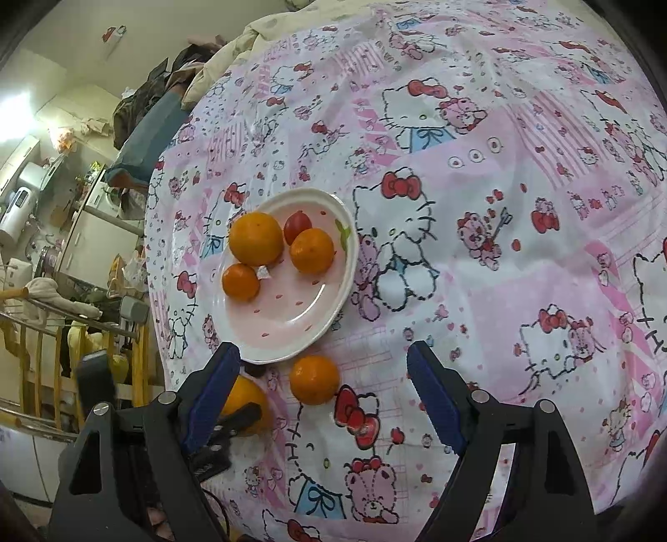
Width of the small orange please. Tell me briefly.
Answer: Around 1.7 inches, I'd say.
